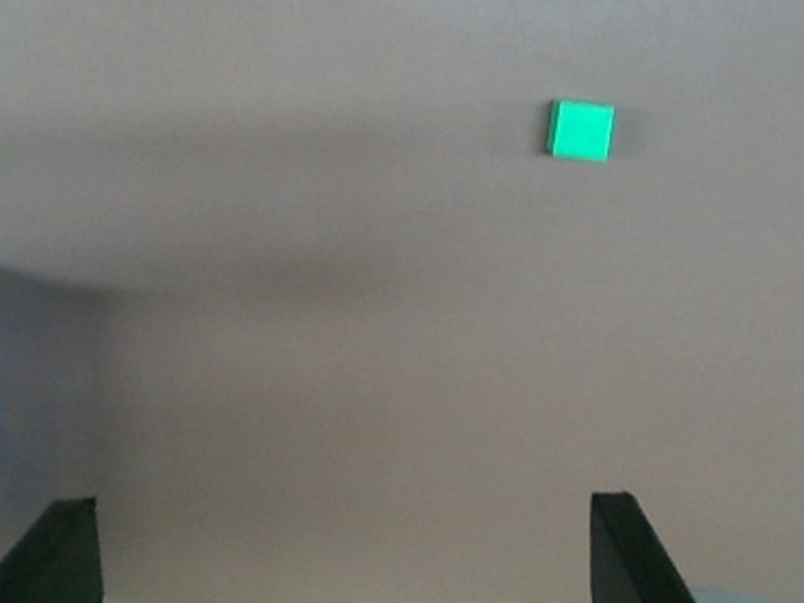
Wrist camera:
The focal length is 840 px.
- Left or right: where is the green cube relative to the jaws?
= right
